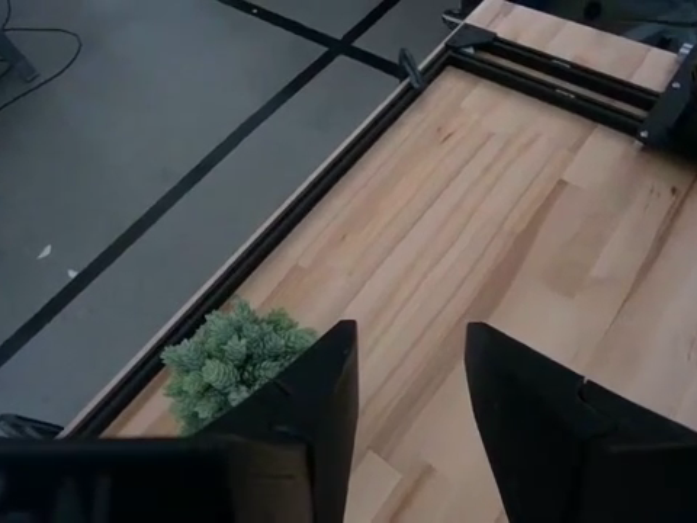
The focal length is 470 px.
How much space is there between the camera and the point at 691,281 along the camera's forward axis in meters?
0.532

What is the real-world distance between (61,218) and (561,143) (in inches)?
74.15

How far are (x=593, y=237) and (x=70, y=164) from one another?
2.110m

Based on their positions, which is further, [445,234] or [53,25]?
[53,25]

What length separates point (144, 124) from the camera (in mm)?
2098

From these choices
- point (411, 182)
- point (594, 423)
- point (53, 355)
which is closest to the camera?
point (594, 423)

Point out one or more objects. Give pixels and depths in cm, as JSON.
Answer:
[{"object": "pale-green plant", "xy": [228, 356], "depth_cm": 41.3}]

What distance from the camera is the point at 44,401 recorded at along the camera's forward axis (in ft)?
4.946

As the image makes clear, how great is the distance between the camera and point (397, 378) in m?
0.516

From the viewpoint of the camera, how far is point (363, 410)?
1.653 feet

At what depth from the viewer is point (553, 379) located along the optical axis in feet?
0.237

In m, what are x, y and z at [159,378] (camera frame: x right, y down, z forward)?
(-0.221, 0.137, 0.558)

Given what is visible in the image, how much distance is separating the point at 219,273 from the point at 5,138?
2171mm

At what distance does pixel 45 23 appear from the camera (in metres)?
2.605

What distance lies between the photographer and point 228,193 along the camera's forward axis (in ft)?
6.002

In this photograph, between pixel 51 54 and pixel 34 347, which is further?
pixel 51 54

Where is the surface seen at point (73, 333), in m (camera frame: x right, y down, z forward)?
(-0.928, 0.243, 1.618)
